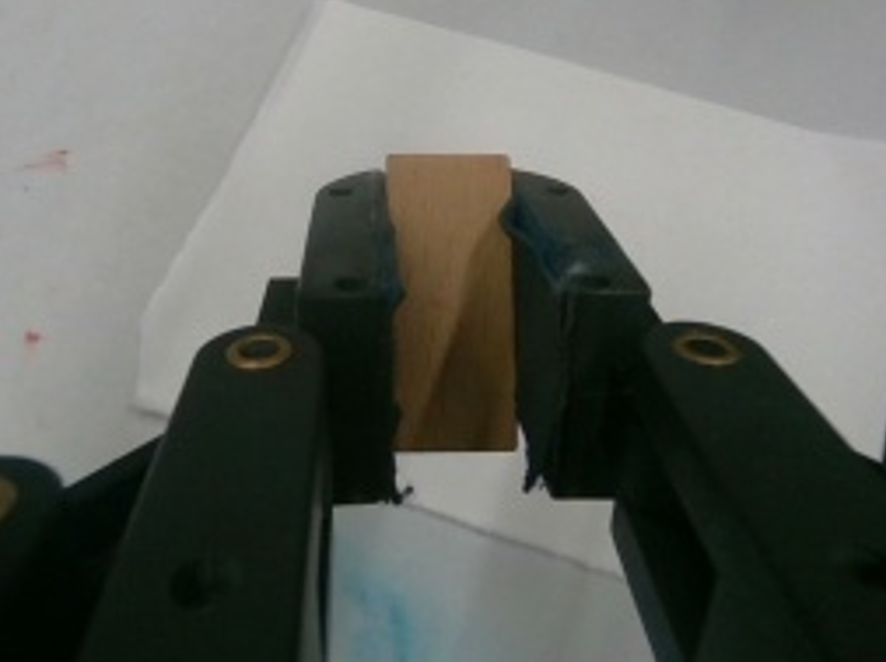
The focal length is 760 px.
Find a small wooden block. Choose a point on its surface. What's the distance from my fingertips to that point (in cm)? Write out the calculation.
Where the fingertips would meet: at (436, 254), depth ≈ 10.8 cm
Small wooden block: at (453, 295), depth ≈ 10.0 cm
Forward = object depth − fingertip depth = 10.0 − 10.8 = -0.8 cm
Right of the fingertips ≈ 0.2 cm
Down from the fingertips ≈ 0.6 cm
Distance = √(forward² + right² + down²) = √((-0.8)² + 0.2² + 0.6²) = 1.0 cm
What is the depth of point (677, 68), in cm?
18.2
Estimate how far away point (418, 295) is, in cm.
10.0
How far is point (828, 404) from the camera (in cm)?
15.9
